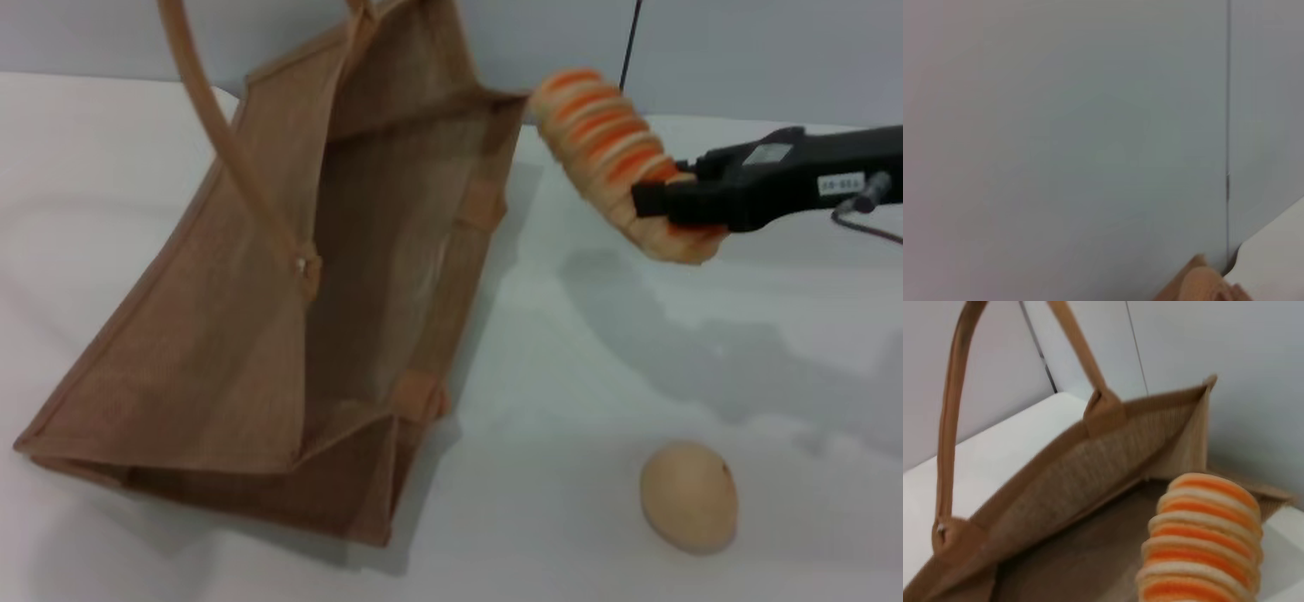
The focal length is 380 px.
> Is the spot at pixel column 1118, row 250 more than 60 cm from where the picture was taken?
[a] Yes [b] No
b
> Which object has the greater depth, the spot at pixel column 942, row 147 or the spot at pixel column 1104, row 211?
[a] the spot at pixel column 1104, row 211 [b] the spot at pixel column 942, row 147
a
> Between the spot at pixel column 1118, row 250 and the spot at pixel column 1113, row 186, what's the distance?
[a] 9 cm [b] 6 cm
a
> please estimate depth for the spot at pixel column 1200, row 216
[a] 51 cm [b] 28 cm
a
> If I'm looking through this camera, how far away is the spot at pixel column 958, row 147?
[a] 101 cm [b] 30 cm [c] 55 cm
b
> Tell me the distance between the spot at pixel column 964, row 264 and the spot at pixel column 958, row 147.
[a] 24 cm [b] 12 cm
b
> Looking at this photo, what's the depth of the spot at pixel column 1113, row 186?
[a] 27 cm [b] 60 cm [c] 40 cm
c
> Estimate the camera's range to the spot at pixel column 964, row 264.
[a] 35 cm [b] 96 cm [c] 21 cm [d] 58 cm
a
